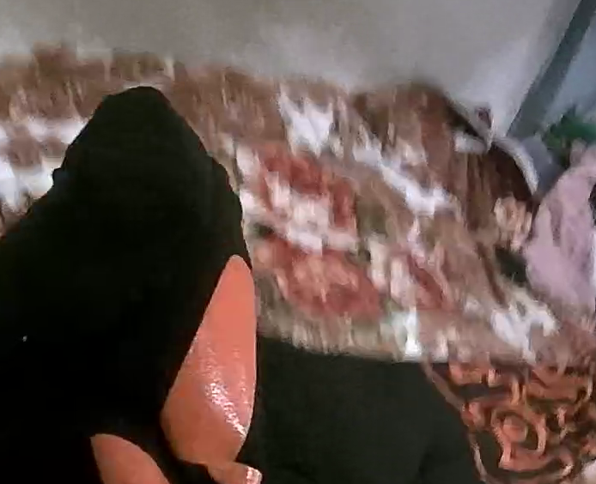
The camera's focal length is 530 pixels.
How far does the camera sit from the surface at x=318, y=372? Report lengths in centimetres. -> 43.2 centimeters
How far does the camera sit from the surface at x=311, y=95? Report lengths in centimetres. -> 83.5 centimeters
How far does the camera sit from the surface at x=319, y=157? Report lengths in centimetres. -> 77.2 centimeters
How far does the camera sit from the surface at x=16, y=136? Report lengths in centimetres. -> 52.6 centimeters
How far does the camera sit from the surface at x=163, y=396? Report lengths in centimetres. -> 10.7 centimeters
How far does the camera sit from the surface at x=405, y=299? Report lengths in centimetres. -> 63.1 centimeters
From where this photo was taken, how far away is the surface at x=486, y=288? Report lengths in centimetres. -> 76.8 centimeters
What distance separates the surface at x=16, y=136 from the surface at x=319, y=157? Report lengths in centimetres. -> 41.7 centimeters
